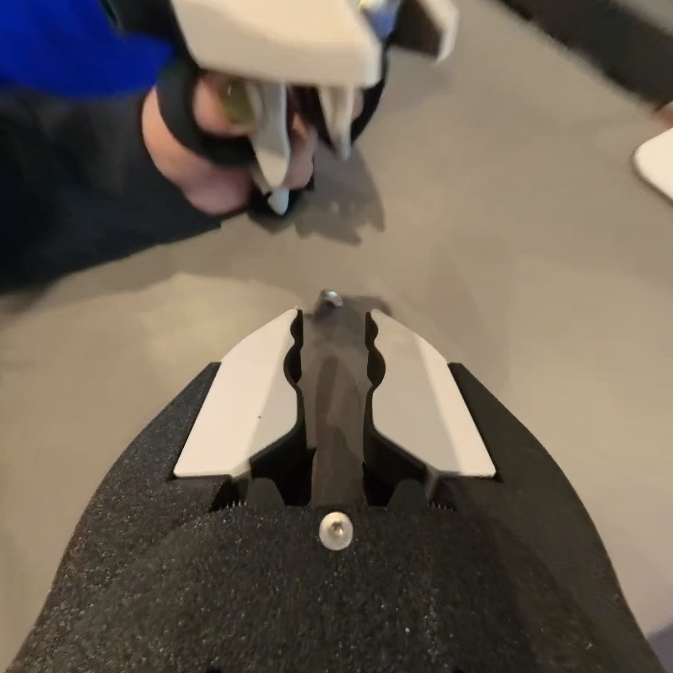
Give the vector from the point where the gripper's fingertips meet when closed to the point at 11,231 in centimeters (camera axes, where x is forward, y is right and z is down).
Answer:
(1.2, -17.7, -4.6)

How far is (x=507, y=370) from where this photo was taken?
0.535ft

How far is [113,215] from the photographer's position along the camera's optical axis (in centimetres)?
16.1

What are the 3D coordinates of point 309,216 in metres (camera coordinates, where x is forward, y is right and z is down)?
(0.201, -0.019, -0.085)

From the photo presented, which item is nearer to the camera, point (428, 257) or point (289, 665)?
point (289, 665)

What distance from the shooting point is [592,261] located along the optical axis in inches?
7.37

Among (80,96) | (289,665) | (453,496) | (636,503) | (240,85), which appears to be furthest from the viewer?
(80,96)

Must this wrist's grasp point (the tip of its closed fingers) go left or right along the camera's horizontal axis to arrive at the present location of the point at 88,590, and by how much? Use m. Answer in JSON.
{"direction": "left", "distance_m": 0.039}

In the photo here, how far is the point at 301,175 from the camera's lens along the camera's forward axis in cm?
15.6

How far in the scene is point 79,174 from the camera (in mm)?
147

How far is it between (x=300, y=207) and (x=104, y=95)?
16.7 centimetres

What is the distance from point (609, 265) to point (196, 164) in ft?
0.846

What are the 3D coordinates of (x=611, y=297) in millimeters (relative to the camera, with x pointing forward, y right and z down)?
(178, 174, -25)

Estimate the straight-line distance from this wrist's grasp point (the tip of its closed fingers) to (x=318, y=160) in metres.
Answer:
0.149

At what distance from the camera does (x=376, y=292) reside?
18.1 centimetres

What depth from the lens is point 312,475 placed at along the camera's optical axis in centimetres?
14.6

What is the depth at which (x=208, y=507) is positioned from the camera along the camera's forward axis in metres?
0.055

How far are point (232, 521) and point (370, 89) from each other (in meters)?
0.141

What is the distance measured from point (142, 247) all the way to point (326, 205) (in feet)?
0.426

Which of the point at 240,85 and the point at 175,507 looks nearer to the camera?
the point at 175,507

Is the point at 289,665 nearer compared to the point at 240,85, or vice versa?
the point at 289,665

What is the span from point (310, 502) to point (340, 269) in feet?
0.446

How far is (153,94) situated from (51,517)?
208 millimetres

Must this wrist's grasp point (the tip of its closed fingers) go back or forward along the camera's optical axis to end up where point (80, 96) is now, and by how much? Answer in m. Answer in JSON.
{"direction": "forward", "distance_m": 0.059}

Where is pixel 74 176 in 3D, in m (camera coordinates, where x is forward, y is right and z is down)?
(0.147, -0.137, -0.084)

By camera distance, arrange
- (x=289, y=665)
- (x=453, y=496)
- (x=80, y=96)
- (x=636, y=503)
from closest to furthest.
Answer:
(x=289, y=665)
(x=453, y=496)
(x=636, y=503)
(x=80, y=96)

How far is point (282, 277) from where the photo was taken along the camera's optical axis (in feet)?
0.606
